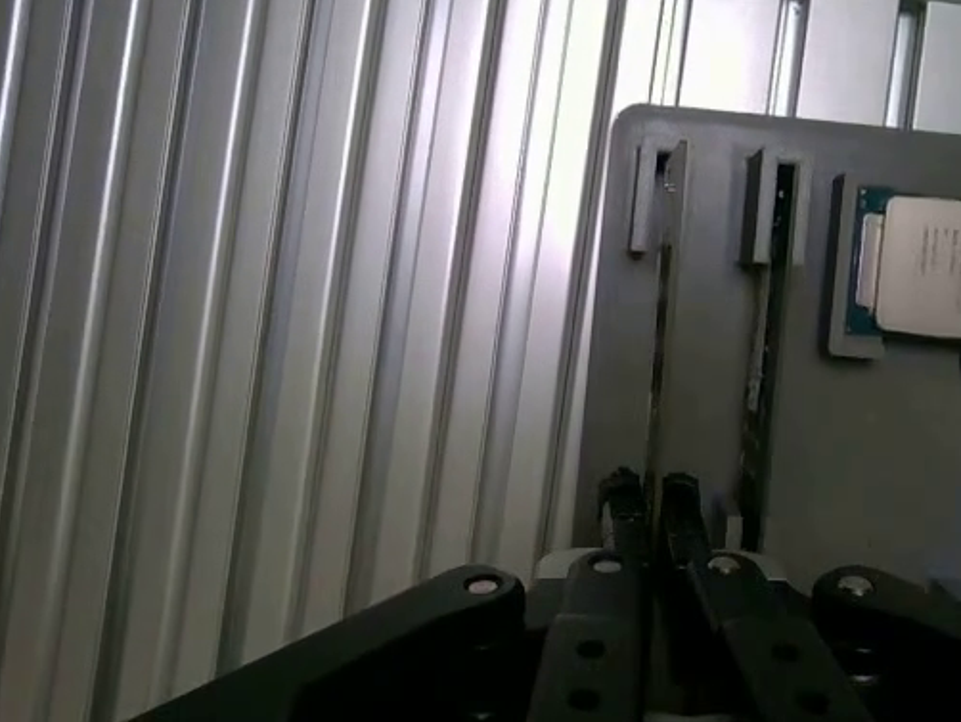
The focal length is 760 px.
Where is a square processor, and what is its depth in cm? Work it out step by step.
Pixel: (938, 263)
Edge pixels: (931, 337), (943, 199)
Size in the image = √((943 − 931)² + (337 − 199)²) = 139 px
Real size ≈ 4.2 cm
Distance = focal length × real size ÷ size in the image = 760 × 4.2 ÷ 139 = 23.0 cm
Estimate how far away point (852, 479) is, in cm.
24.1
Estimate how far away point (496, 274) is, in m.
0.253
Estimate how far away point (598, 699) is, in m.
0.076
